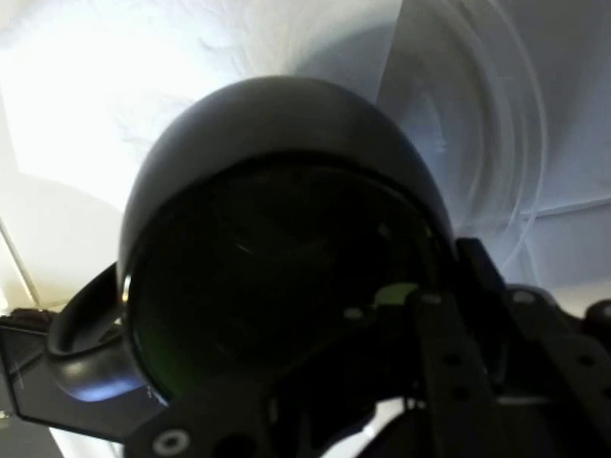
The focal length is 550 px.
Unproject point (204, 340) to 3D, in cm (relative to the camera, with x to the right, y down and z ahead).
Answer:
(-2.7, 2.9, 15.0)

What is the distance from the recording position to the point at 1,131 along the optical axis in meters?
0.334

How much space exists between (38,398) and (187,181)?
1.058 ft

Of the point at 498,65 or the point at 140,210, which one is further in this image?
the point at 498,65

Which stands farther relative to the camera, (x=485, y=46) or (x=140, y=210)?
(x=485, y=46)

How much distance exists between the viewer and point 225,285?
0.486 ft

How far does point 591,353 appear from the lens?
0.097 meters

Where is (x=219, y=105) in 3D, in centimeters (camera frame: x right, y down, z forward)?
(-2.4, -3.5, 15.7)

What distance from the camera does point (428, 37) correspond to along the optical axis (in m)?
0.219

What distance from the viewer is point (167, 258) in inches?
5.54

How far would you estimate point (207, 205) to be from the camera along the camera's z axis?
138mm

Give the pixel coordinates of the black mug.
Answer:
(271, 227)

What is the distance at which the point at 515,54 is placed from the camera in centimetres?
20.9

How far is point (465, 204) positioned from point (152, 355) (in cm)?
14.9

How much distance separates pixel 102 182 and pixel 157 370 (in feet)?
0.613

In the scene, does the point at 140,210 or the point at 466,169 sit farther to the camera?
the point at 466,169

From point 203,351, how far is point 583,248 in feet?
0.539

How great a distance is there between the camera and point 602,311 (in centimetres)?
11.7
